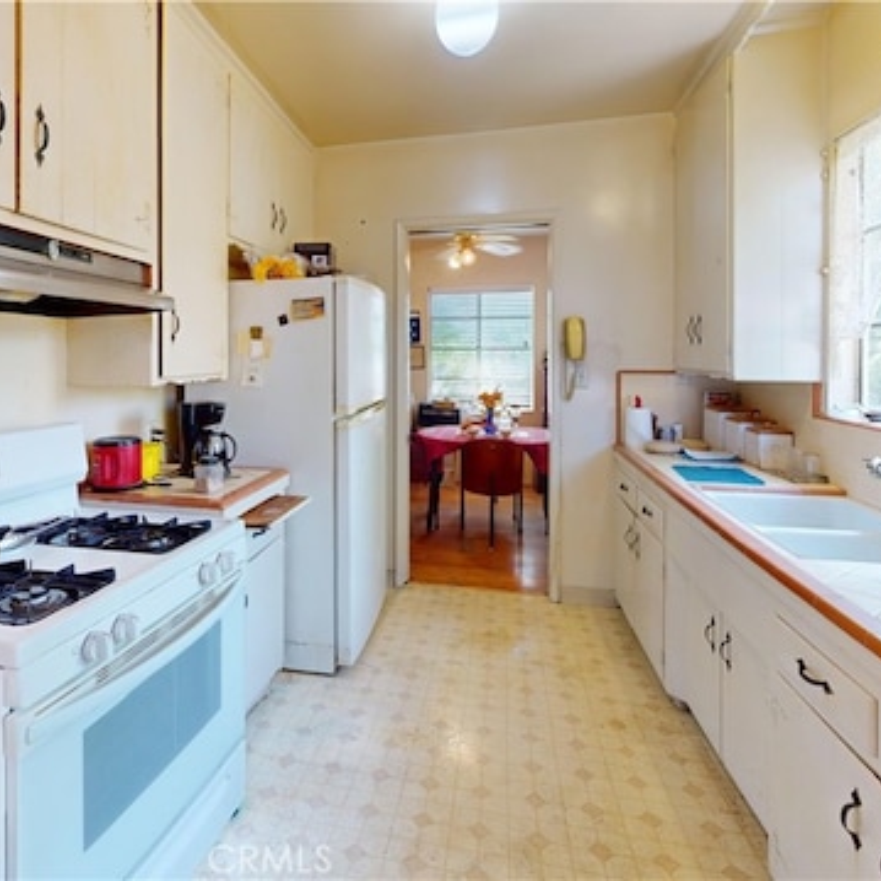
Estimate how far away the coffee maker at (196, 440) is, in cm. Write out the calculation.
Opposite edges: (189, 401), (189, 474)
Actual size ≈ 29.0 cm
Size in the image = 474 − 401 = 73 px
Focal length ≈ 630 px
Depth = focal length × actual size / size in the image = 630 × 29.0 / 73 = 250.3 cm
